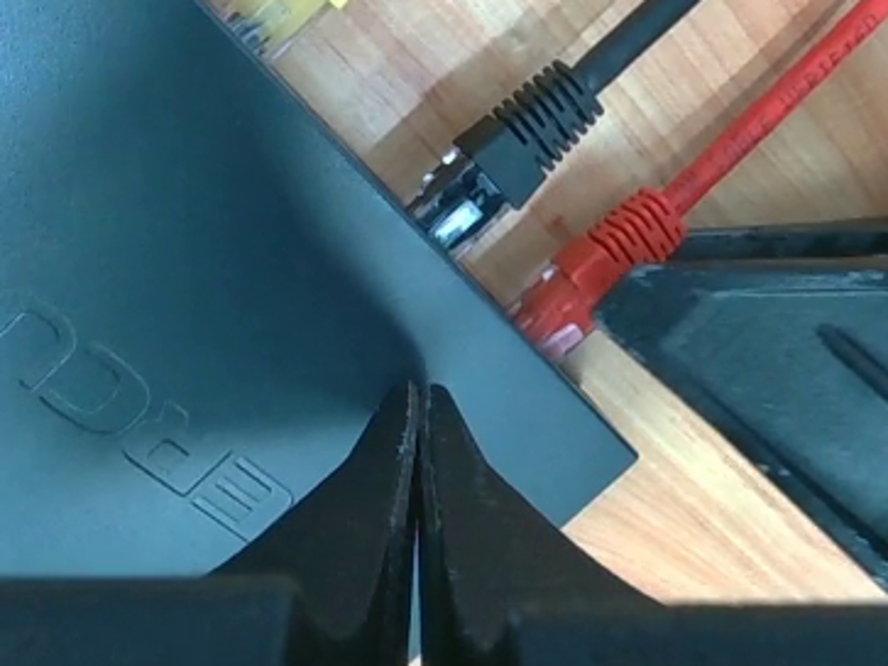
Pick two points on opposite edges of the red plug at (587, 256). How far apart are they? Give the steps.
True size: about 1.1 cm
Opposite edges: (572, 240), (616, 286)
Apparent size = sqrt((616 - 572)^2 + (286 - 240)^2) = 64 px
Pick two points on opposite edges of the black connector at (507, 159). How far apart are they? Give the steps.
True size: about 1.5 cm
Opposite edges: (472, 124), (537, 190)
Apparent size = sqrt((537 - 472)^2 + (190 - 124)^2) = 93 px
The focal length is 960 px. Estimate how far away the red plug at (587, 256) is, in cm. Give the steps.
Distance = focal length * true size / apparent size = 960 * 1.1 / 64 = 16.5 cm
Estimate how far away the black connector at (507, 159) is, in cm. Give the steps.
Distance = focal length * true size / apparent size = 960 * 1.5 / 93 = 15.5 cm
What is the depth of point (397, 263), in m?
0.14
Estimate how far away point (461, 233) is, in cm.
15.1
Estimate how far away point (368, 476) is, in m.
0.11
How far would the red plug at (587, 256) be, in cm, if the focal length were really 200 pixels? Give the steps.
Distance = focal length * true size / apparent size = 200 * 1.1 / 64 = 3.4 cm
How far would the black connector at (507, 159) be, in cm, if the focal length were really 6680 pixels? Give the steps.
Distance = focal length * true size / apparent size = 6680 * 1.5 / 93 = 107.7 cm
